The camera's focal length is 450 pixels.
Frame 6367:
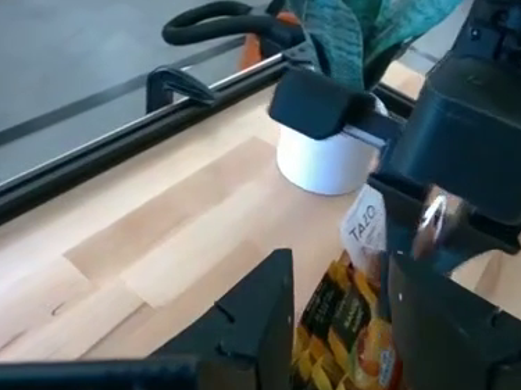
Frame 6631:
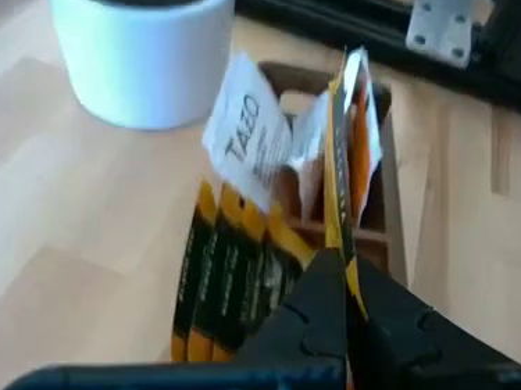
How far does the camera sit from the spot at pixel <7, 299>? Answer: From the viewpoint of this photo, the spot at pixel <7, 299> is 20.2 centimetres away.
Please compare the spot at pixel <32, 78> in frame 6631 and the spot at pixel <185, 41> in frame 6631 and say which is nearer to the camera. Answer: Between the spot at pixel <32, 78> in frame 6631 and the spot at pixel <185, 41> in frame 6631, the one more in the foreground is the spot at pixel <185, 41> in frame 6631.
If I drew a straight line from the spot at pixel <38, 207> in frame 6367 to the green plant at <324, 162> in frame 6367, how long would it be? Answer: Going straight from the spot at pixel <38, 207> in frame 6367 to the green plant at <324, 162> in frame 6367 covers 24.1 centimetres.
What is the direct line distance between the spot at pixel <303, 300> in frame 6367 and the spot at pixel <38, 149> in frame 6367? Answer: The real-world distance between the spot at pixel <303, 300> in frame 6367 and the spot at pixel <38, 149> in frame 6367 is approximately 164.3 centimetres.
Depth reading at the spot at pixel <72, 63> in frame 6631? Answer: By my estimate, the spot at pixel <72, 63> in frame 6631 is 25.5 centimetres from the camera.
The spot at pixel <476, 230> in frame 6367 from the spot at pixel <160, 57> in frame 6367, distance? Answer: The Euclidean distance from the spot at pixel <476, 230> in frame 6367 to the spot at pixel <160, 57> in frame 6367 measures 229.5 centimetres.
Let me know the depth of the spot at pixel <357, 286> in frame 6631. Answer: By my estimate, the spot at pixel <357, 286> in frame 6631 is 8.5 centimetres from the camera.
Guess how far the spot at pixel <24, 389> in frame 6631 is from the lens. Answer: Seen from the camera, the spot at pixel <24, 389> in frame 6631 lies at a depth of 3.8 centimetres.
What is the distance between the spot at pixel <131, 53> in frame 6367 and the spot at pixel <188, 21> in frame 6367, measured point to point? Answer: The direct distance between the spot at pixel <131, 53> in frame 6367 and the spot at pixel <188, 21> in frame 6367 works out to 65.5 centimetres.
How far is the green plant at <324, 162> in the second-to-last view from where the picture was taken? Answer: The camera sees the green plant at <324, 162> in the second-to-last view at a depth of 40.6 centimetres.
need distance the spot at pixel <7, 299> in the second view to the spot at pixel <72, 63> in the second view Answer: The spot at pixel <7, 299> in the second view and the spot at pixel <72, 63> in the second view are 12.8 centimetres apart.
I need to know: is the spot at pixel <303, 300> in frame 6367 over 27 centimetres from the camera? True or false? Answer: true
